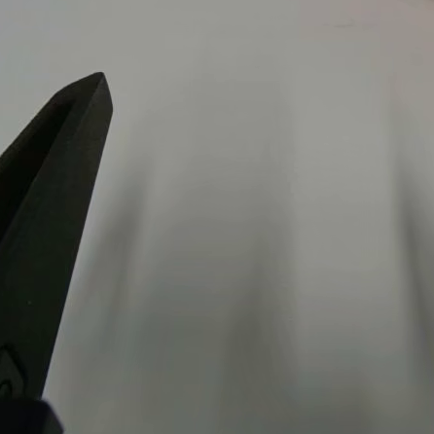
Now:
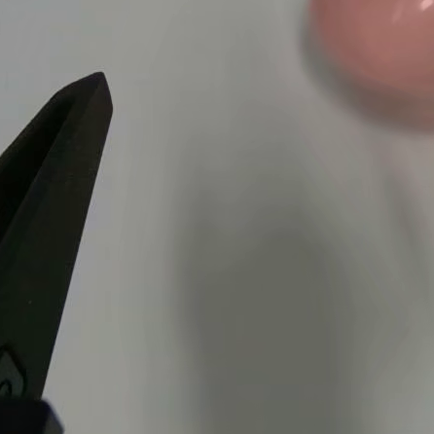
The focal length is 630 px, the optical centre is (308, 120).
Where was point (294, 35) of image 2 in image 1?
out of view
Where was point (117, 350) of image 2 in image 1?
[59, 68]
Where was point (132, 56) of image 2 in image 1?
out of view
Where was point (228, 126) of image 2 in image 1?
out of view
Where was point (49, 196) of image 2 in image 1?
on the gripper
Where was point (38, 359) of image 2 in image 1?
on the gripper
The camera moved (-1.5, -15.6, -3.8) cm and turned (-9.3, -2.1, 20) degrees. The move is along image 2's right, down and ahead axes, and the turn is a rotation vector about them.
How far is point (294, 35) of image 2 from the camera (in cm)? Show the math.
In image 1: out of view, so can't triangulate
Depth by eye ≈ 44.6 cm
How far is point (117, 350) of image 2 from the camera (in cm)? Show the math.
In image 1: (59, 68)
Lens distortion: small
Corrected for the turn = (59, 68) rotated by (9.3, 2.1, -20) degrees = (61, 52)
Parallax in y = 52 - 350 = -298 px
Pixels from centre = 52 - 120 = -68 px
Depth = (focal length · move down - pixels from centre · move ahead) / parallax = (630 · (-15.6) - (-68) · (-3.8)) / (-298) = (-9828 - 258.4) / (-298) = -10086.4 / (-298) = 33.8 cm
